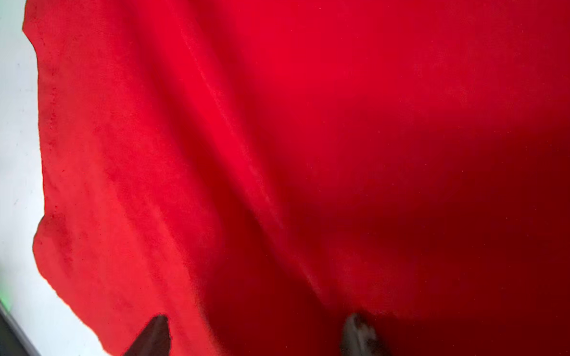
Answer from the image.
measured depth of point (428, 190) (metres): 0.08
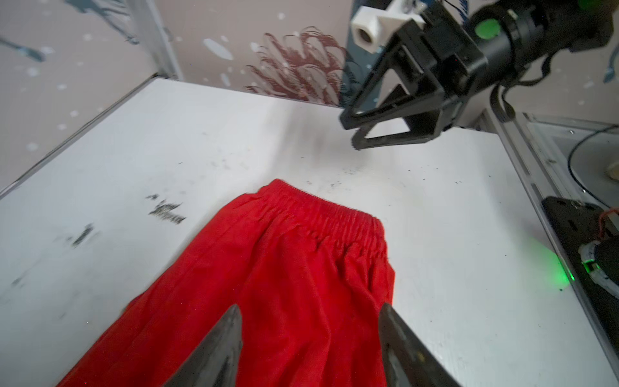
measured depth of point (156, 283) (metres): 0.21
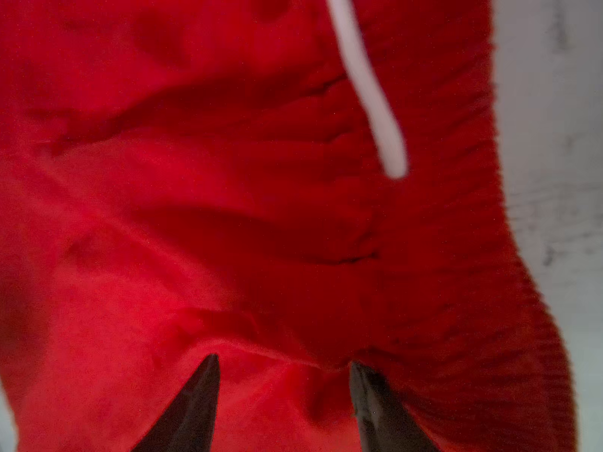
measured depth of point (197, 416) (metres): 0.07
